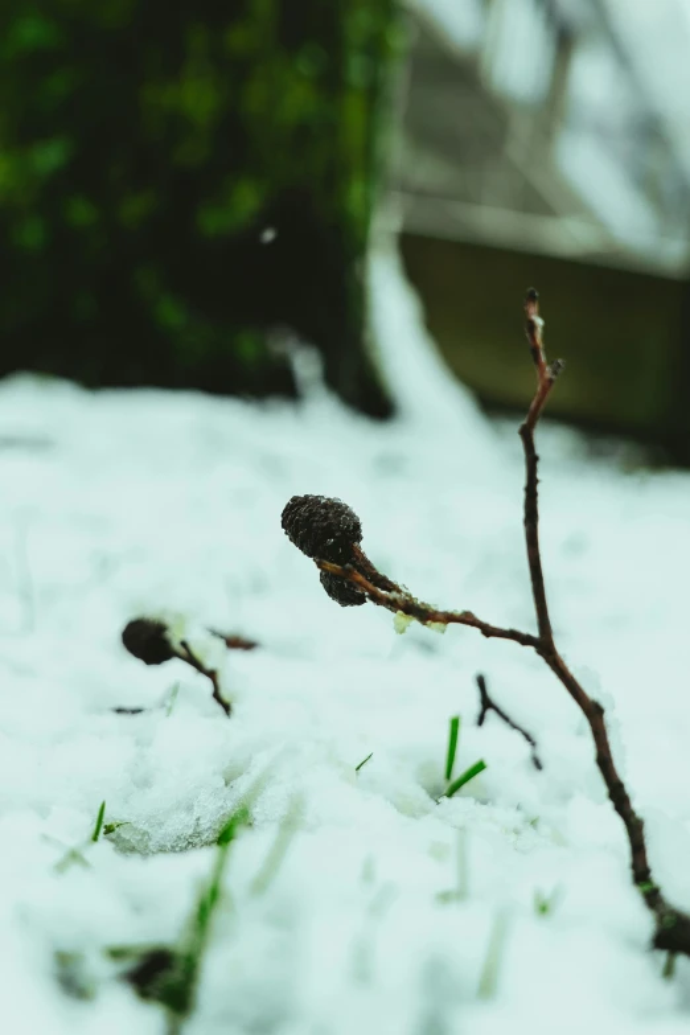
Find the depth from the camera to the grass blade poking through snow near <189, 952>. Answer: About 216 millimeters from the camera.
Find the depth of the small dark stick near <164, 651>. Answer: About 325 millimeters from the camera.
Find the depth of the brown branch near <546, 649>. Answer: About 242 millimeters from the camera.
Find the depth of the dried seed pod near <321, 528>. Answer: About 249 millimeters from the camera.
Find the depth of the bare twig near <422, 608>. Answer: About 241 millimeters from the camera.
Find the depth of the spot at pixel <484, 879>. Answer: About 245 millimeters from the camera.
